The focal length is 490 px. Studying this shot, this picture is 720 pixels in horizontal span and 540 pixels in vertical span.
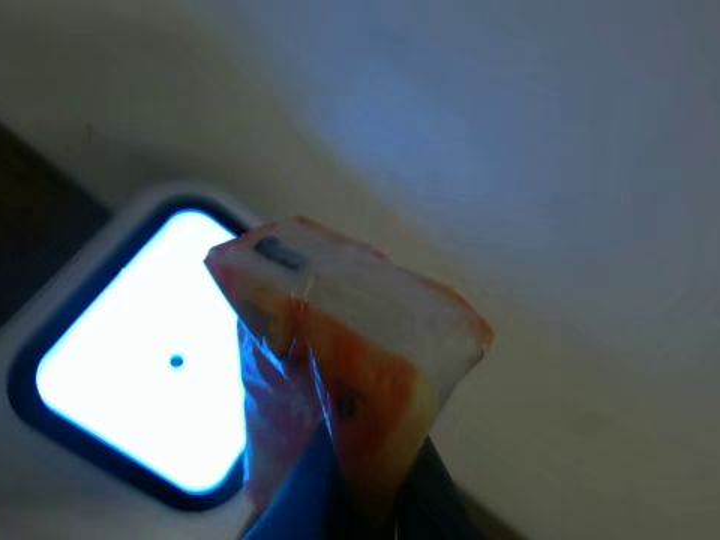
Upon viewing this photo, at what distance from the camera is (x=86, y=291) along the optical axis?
13.9cm

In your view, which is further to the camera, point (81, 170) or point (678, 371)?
point (81, 170)

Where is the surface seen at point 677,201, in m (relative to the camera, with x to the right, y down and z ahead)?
(0.102, -0.022, 0.155)

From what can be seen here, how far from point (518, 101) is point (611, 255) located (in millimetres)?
65

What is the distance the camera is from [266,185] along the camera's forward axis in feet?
0.683

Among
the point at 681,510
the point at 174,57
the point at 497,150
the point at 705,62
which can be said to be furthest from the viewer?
the point at 681,510

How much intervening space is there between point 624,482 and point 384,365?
0.222 meters

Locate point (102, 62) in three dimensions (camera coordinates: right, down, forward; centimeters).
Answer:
(-10.7, -8.6, 20.1)

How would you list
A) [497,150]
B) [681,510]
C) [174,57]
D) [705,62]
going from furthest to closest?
[681,510]
[174,57]
[497,150]
[705,62]

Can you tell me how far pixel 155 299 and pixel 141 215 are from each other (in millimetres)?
27

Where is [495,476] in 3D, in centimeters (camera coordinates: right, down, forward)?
(7.5, 11.4, 26.7)

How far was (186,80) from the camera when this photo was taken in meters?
0.193

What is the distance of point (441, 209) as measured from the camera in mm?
186

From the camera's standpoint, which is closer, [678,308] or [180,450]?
[180,450]

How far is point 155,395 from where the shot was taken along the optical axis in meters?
0.142

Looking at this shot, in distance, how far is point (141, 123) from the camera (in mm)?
212

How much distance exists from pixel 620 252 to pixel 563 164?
39mm

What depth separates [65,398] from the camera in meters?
0.131

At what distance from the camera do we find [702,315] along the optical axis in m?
0.173

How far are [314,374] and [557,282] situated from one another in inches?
5.31

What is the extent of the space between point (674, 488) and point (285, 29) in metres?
0.260

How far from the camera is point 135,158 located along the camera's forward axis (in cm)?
22.5

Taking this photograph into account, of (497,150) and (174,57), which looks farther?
(174,57)
